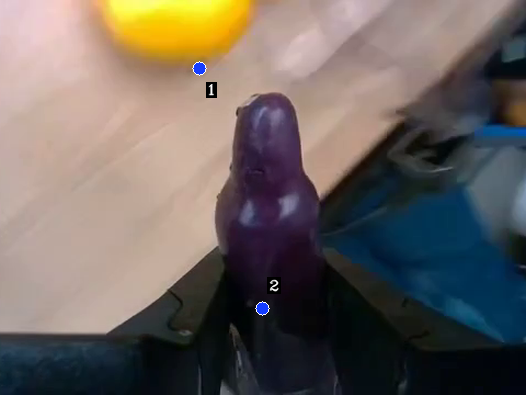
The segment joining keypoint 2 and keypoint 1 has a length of 14.3 centimeters.
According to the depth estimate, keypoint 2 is 8.1 centimeters from the camera.
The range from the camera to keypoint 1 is 18.5 centimeters.
